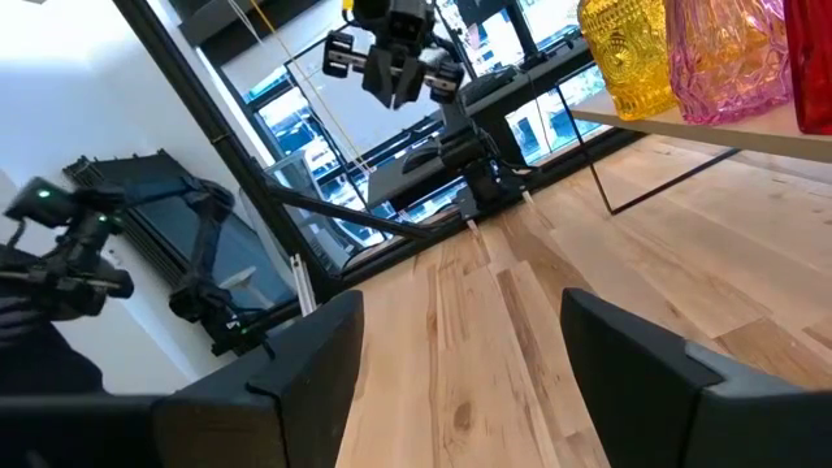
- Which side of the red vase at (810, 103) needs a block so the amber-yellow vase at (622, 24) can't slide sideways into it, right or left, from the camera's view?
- Left.
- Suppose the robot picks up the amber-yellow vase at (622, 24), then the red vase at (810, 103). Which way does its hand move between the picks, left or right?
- Right.
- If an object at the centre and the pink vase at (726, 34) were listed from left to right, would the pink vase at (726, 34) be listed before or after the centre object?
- After.
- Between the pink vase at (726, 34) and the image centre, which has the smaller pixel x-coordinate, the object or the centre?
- The centre.
